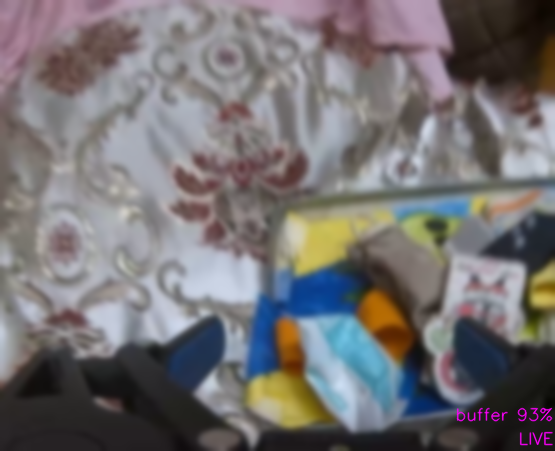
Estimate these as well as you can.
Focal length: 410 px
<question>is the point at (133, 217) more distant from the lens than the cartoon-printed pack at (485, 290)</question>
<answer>Yep.</answer>
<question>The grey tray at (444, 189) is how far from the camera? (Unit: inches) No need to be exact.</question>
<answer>About 16in.</answer>
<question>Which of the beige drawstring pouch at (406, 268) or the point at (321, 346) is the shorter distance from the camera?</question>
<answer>The point at (321, 346).</answer>
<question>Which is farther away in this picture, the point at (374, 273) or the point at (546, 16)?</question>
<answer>The point at (546, 16).</answer>
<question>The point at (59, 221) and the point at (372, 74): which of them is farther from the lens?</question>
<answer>The point at (372, 74).</answer>
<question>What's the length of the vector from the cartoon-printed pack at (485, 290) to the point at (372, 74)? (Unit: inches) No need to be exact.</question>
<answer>About 14in.</answer>
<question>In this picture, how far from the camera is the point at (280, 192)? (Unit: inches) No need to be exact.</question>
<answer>About 18in.</answer>
